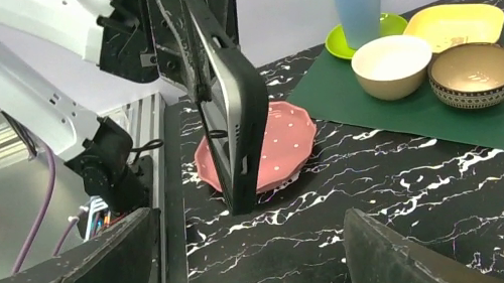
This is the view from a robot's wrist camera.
Please report the distance between the lens and the cream bowl at pixel <388, 64>. In mm, please.

about 624 mm

Not the length, the width: how wide is the cream bowl at pixel <388, 64>? In mm, please.

about 111 mm

